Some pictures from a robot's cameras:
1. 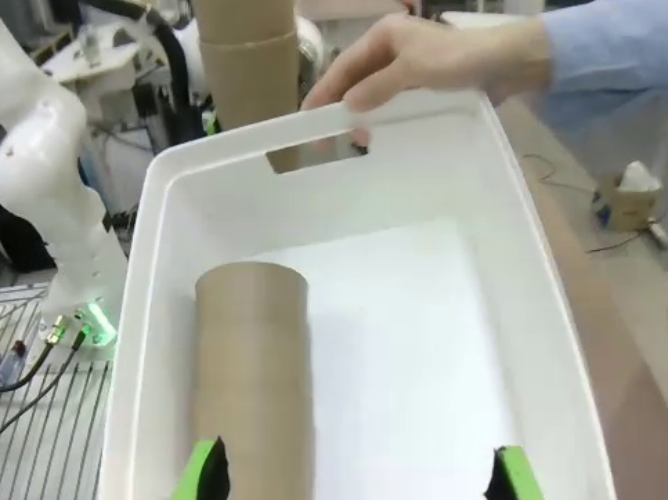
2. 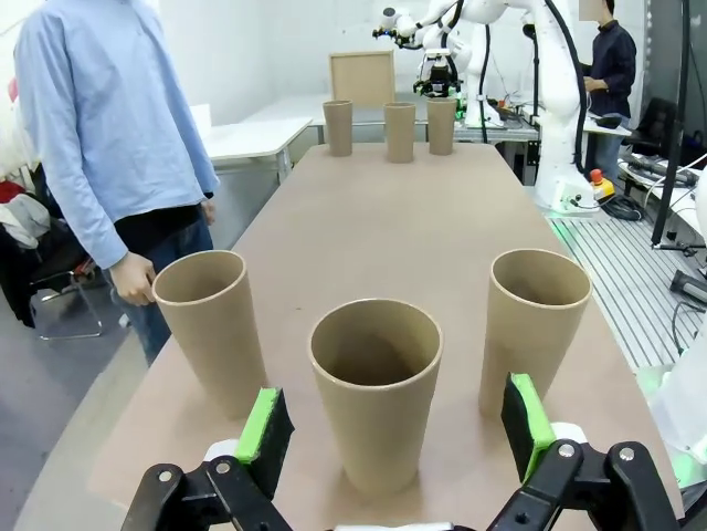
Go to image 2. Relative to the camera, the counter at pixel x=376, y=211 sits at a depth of 0.80 m.
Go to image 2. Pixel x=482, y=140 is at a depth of 2.10 m.
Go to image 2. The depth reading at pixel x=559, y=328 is 0.27 m.
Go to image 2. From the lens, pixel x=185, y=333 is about 0.32 m away.
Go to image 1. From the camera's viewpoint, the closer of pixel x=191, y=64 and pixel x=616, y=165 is pixel x=191, y=64.
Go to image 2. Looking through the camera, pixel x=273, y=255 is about 0.67 m away.
